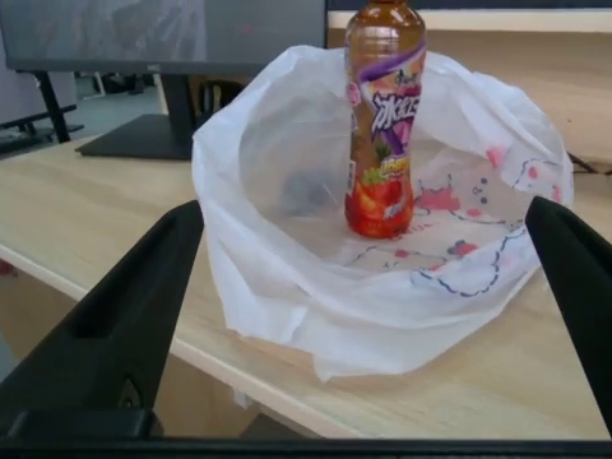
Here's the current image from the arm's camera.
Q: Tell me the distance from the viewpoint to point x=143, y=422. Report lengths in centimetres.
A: Somewhere near 6.2 centimetres.
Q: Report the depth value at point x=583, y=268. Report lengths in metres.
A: Roughly 0.089 metres from the viewpoint.
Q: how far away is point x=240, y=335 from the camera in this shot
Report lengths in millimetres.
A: I'd say 286 millimetres.
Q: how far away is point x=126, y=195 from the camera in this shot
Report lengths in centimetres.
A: 49.8 centimetres from the camera.
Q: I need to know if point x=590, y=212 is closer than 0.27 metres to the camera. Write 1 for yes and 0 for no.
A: 0
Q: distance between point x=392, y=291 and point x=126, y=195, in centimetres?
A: Roughly 34.9 centimetres.
